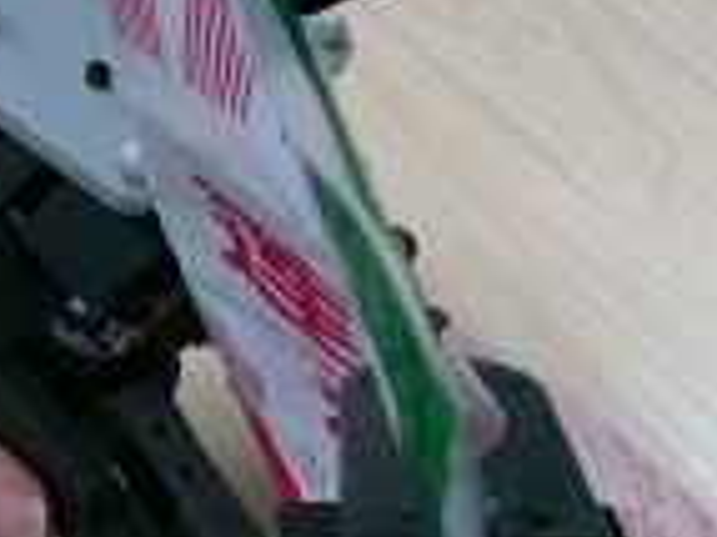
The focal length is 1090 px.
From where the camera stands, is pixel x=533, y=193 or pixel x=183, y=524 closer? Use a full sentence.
Between pixel x=533, y=193 and pixel x=183, y=524, the one closer to the camera is pixel x=183, y=524.
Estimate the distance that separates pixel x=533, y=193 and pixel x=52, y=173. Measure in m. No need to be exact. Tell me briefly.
Pixel x=533, y=193 and pixel x=52, y=173 sit about 0.21 meters from each other.
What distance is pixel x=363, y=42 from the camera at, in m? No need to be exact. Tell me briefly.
The camera's distance to pixel x=363, y=42 comes out to 0.46 meters.
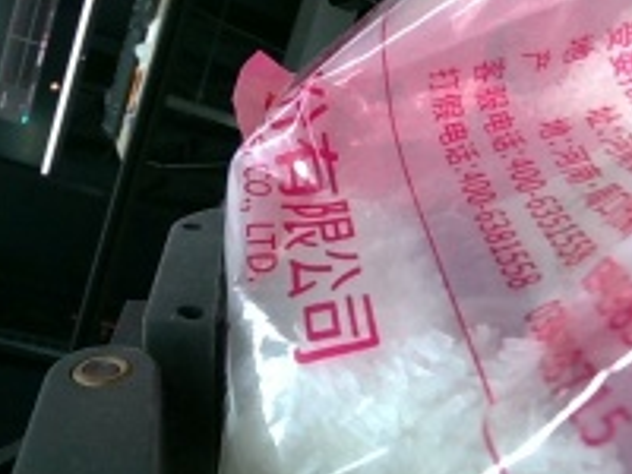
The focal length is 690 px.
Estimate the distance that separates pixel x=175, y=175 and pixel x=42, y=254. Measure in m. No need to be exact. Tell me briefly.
Pixel x=175, y=175 and pixel x=42, y=254 sit about 0.40 meters from each other.
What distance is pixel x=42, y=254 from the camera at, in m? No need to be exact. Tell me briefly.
The camera's distance to pixel x=42, y=254 comes out to 1.69 meters.
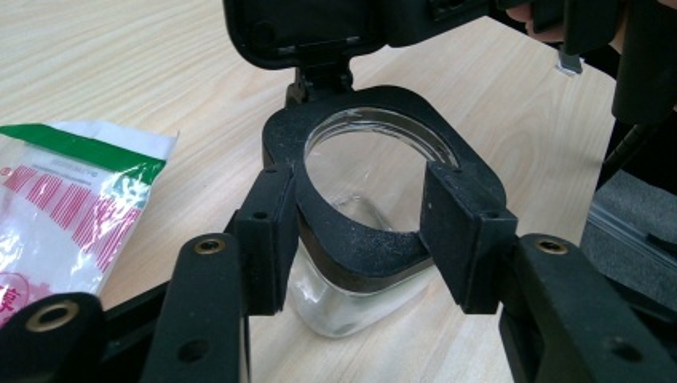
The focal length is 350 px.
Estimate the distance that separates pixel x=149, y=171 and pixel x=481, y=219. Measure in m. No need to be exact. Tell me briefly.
Pixel x=149, y=171 and pixel x=481, y=219 sit about 0.13 meters from each other.
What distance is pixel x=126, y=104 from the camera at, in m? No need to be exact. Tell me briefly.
The camera's distance to pixel x=126, y=104 comes out to 0.23 meters.
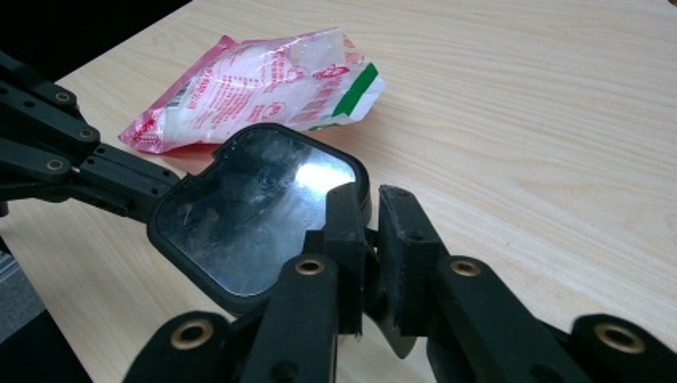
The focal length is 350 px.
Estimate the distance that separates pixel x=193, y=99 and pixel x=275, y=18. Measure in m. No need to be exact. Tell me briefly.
Pixel x=193, y=99 and pixel x=275, y=18 sit about 0.19 meters from each other.
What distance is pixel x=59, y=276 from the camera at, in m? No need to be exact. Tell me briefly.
The camera's distance to pixel x=59, y=276 comes out to 0.24 meters.
